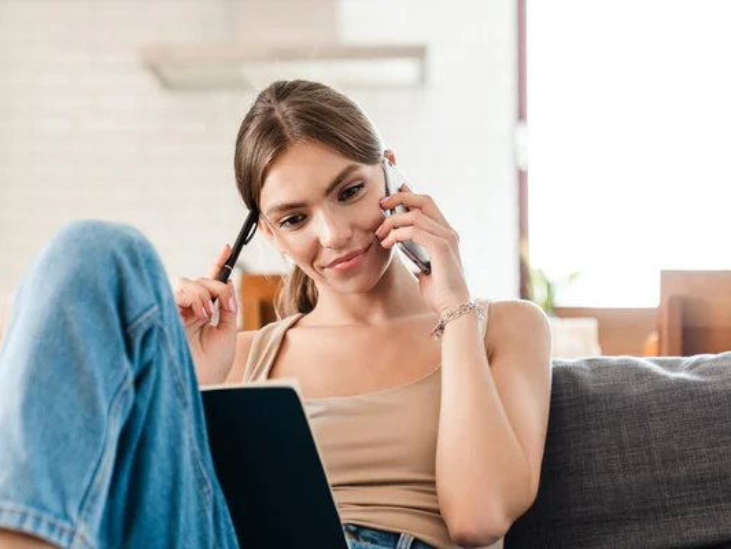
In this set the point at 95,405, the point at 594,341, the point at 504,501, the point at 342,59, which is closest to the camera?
the point at 95,405

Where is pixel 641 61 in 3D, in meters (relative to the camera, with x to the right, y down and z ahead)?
(1.36, -1.05, 4.50)

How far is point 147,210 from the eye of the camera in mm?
4505

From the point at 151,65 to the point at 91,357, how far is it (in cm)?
371

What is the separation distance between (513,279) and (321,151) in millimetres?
3208

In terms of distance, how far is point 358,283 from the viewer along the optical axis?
1.44 metres

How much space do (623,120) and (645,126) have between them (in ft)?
0.37

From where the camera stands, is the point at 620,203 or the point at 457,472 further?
the point at 620,203

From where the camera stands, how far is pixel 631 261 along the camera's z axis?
448 centimetres

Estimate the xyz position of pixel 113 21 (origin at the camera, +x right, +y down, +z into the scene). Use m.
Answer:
(-1.25, -1.25, 4.54)

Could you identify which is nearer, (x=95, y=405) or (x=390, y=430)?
(x=95, y=405)

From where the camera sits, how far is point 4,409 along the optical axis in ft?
2.41

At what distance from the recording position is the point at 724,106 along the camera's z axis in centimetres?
452

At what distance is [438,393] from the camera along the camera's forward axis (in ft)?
4.47

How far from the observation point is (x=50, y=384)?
74 cm

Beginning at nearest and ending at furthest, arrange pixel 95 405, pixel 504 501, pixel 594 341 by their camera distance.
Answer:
pixel 95 405 → pixel 504 501 → pixel 594 341

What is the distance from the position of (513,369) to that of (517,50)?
3423 millimetres

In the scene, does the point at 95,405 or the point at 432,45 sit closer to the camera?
the point at 95,405

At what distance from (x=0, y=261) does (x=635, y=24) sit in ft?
11.1

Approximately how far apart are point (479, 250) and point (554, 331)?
68.3 inches

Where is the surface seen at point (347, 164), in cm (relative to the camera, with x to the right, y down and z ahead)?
(-3, -17, 138)

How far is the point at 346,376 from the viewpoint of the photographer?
1.45m

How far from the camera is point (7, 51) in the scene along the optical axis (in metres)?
4.56
